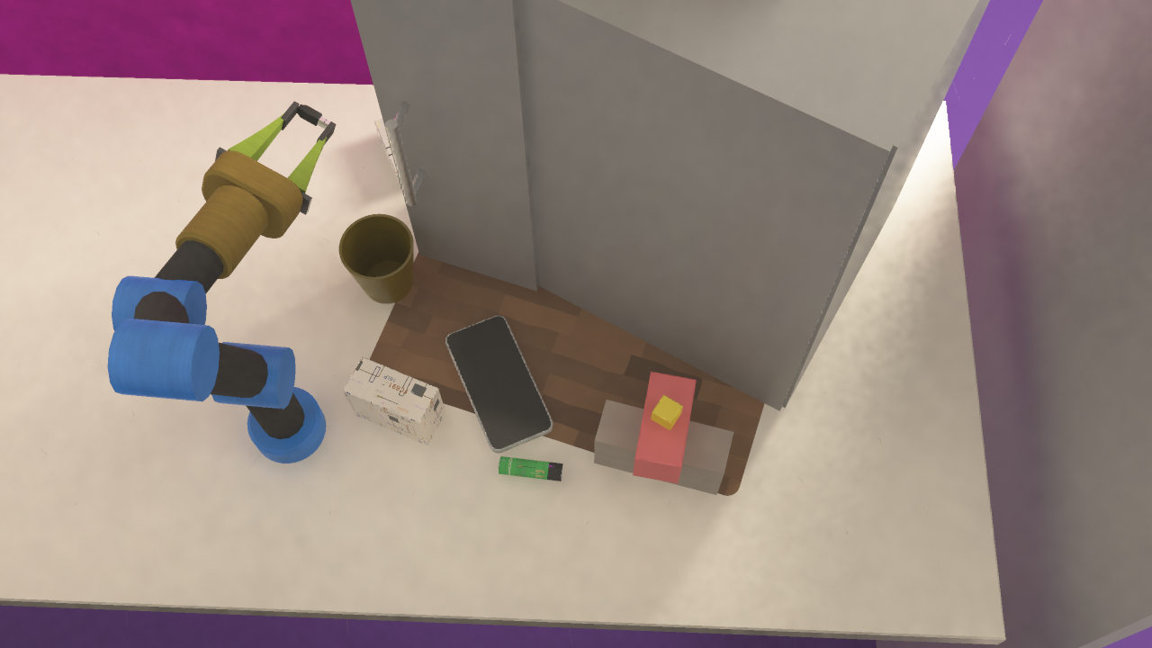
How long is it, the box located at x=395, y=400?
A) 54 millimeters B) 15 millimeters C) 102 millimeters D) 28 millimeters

C

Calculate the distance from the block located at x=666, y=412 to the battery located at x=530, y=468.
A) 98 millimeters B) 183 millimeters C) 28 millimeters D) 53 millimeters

B

